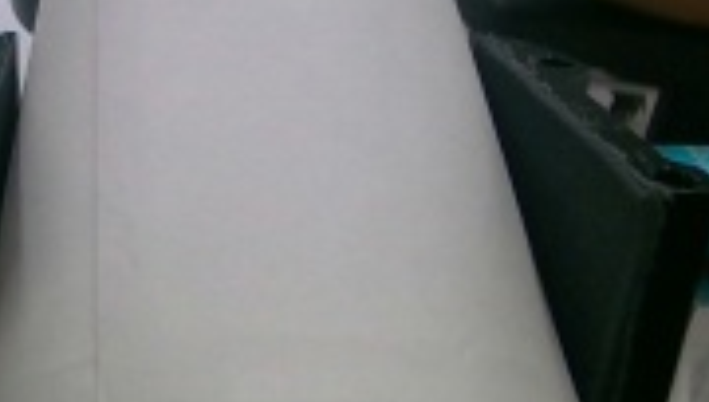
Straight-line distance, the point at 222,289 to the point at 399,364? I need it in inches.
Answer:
Around 0.6 in.
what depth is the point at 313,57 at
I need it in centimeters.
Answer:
Around 7.9 cm.
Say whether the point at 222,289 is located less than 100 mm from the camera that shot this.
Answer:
Yep.
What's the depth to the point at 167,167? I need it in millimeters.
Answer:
Around 72 mm.
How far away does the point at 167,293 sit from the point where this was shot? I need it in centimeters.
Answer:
Around 6.8 cm.
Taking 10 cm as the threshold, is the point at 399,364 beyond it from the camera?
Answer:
Nope.
